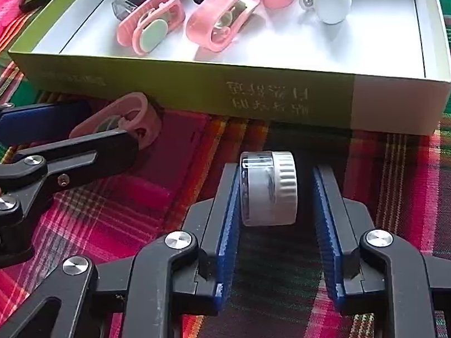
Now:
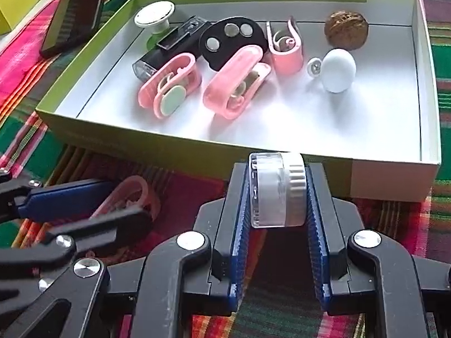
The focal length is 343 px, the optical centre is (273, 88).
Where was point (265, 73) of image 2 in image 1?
[253, 5]
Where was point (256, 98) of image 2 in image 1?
[244, 30]
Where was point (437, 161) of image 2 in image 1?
[448, 79]
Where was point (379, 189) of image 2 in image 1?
[383, 116]
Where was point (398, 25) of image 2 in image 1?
out of view
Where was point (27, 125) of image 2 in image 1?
[3, 77]
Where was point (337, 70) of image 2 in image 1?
out of view
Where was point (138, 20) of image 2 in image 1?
out of view
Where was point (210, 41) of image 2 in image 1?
out of view
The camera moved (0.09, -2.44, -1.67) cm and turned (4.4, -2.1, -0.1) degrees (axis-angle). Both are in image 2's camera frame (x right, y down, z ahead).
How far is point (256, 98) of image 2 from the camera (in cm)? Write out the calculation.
Same point in image 1: (244, 30)
Lens distortion: small
Corrected for the turn = (244, 30) rotated by (-4.4, 2.1, 0.1) degrees = (257, 57)
Parallax in y = 57 - 98 = -41 px
Pixels from centre = 57 - 88 = -31 px
Depth = (focal length × move down - pixels from centre × move ahead) / parallax = (343 × (-2.44) - (-31) × (-1.67)) / (-41) = (-836.92 - 51.77) / (-41) = -888.69 / (-41) = 21.7 cm
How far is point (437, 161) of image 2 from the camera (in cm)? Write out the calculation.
Same point in image 1: (448, 79)
Lens distortion: too large to triangulate
Depth ≈ 12.5 cm
